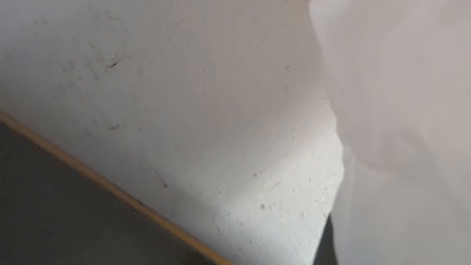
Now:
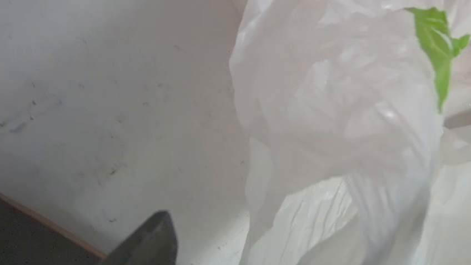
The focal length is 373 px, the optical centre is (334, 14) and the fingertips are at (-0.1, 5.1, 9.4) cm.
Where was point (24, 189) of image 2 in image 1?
out of view
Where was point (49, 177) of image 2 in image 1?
[27, 64]
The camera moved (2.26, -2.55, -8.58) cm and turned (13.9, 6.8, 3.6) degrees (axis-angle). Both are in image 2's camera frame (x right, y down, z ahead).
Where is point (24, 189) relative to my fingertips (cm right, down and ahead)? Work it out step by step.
In image 1: out of view, so can't triangulate
Depth: about 21.1 cm
Right of the camera: about -17.8 cm
Down from the camera: about 9.3 cm
From the fingertips = (right, down, depth) - fingertips = (-17.8, 9.3, 21.1) - (-0.1, 5.1, 9.4) = (-17.7, 4.2, 11.7) cm
Between the fingers? no
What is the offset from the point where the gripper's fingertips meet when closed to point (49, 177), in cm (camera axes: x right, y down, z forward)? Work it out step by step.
In image 1: (27, 64)
Lens distortion: small
Without the rotation = (27, 64) rotated by (-13.9, -6.8, -3.6) degrees = (-77, 199)
Disparity in x = -77 - 49 = -126 px
Pixels from centre = -77 - 334 = -411 px
Depth = (focal length * move right - pixels from centre * move ahead) / disparity = (373 * 2.26 - (-411) * (-8.58)) / (-126) = (842.98 - 3526.38) / (-126) = -2683.4 / (-126) = 21.3 cm
Right of the camera: about -16.5 cm
Down from the camera: about 8.7 cm
From the fingertips = (right, down, depth) - fingertips = (-16.5, 8.7, 21.3) - (-0.1, 5.1, 9.4) = (-16.4, 3.6, 11.9) cm
Between the fingers? no
